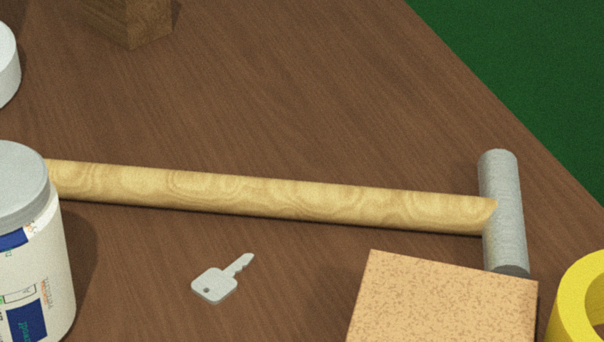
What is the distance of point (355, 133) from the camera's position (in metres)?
0.704

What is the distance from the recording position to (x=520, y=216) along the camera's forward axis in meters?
0.606

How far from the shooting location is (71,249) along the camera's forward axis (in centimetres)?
60.4

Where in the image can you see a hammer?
[323,201]

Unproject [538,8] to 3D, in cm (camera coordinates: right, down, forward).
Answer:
(64.2, -44.1, 264.8)

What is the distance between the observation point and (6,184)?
0.484 m

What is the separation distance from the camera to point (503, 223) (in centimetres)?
59.6

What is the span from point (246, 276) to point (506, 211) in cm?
16.5

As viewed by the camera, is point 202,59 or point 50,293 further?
point 202,59

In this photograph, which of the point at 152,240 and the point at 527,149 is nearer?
the point at 152,240

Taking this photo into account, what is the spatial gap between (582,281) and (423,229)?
118 millimetres

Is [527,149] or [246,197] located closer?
[246,197]

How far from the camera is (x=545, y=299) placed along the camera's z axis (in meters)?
0.584

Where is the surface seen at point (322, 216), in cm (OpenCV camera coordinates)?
(1.3, 2.9, 61.6)

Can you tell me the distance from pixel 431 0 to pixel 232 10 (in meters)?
1.908

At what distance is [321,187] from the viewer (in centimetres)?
61.8

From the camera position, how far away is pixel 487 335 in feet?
1.711

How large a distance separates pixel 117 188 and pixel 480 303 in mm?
239
